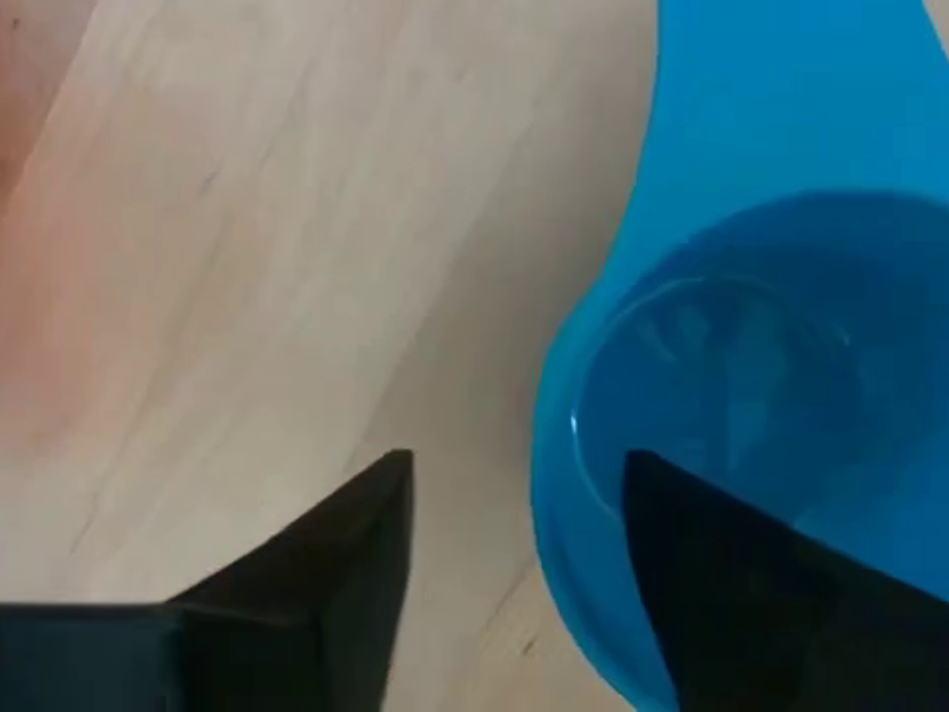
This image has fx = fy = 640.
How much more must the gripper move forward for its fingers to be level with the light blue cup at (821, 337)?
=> Roughly 0.031 m ahead of the tips.
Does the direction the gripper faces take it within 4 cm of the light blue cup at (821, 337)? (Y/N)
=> N
